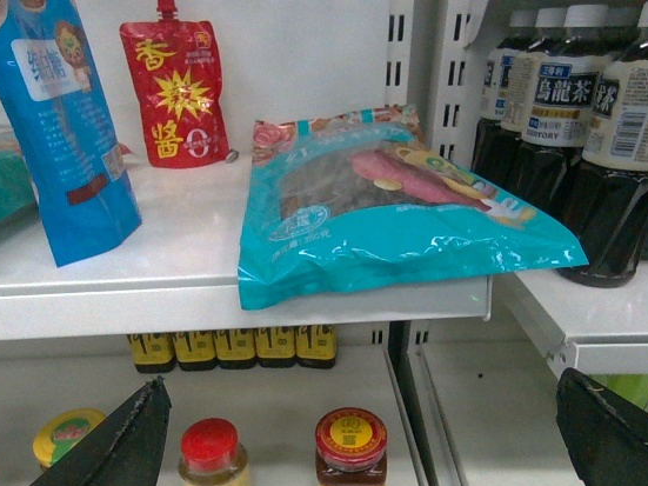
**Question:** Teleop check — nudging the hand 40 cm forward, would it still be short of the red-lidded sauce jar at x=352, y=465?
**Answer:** Nope

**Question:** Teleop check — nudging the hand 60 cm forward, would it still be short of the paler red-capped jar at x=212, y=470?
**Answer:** Nope

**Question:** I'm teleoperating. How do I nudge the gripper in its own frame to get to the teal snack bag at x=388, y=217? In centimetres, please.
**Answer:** right 4; down 4; forward 20

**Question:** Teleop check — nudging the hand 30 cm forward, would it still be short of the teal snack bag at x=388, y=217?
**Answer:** Nope

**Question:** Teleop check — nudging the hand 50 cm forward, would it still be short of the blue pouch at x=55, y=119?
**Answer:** Nope

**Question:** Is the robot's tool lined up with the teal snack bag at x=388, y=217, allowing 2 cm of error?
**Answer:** Nope

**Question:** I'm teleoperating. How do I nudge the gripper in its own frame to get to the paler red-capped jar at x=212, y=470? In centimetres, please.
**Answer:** left 11; down 30; forward 22

